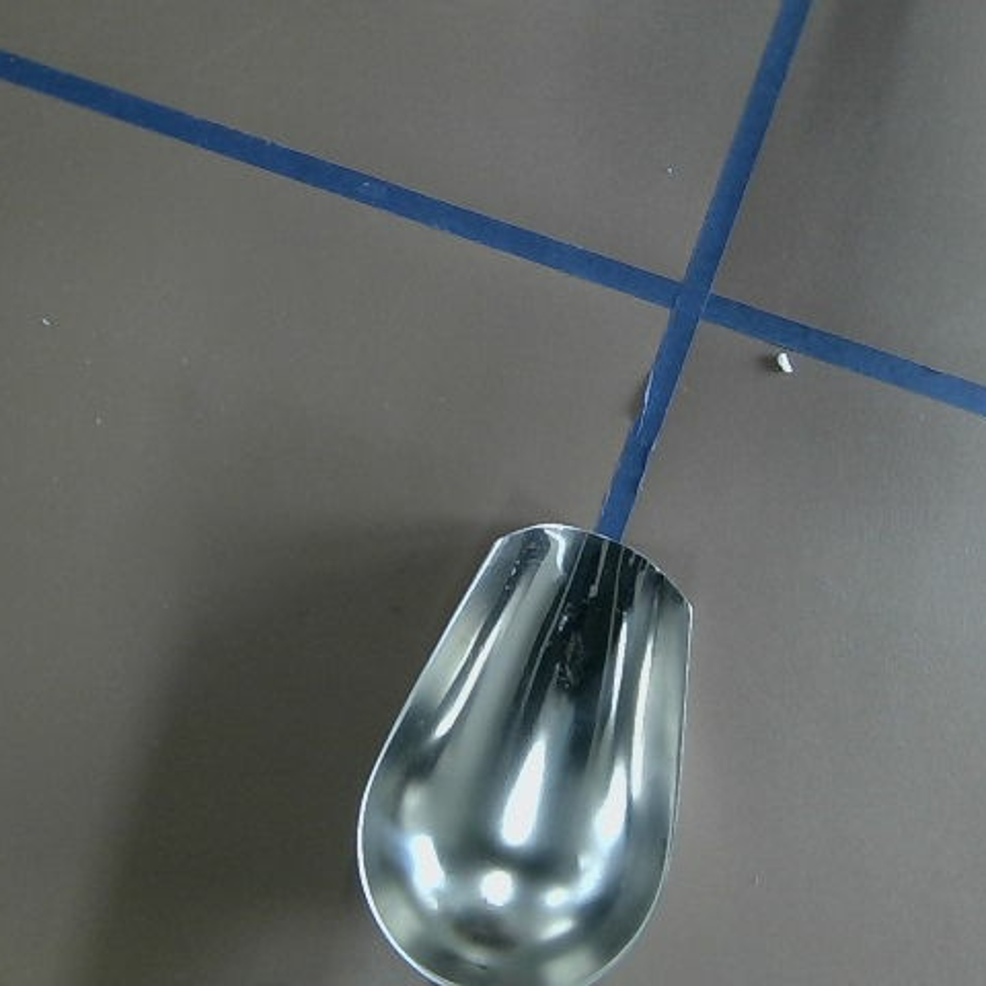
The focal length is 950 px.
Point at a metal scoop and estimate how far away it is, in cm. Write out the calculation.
Location: (518, 806)
Opposite edges: (386, 741), (677, 777)
Size in the image = √((677 - 386)² + (777 - 741)²) = 293 px
Actual size ≈ 9.8 cm
Distance = focal length × actual size / size in the image = 950 × 9.8 / 293 = 31.8 cm
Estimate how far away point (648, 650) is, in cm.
32.4
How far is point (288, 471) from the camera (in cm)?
34.0
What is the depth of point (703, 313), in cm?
33.9
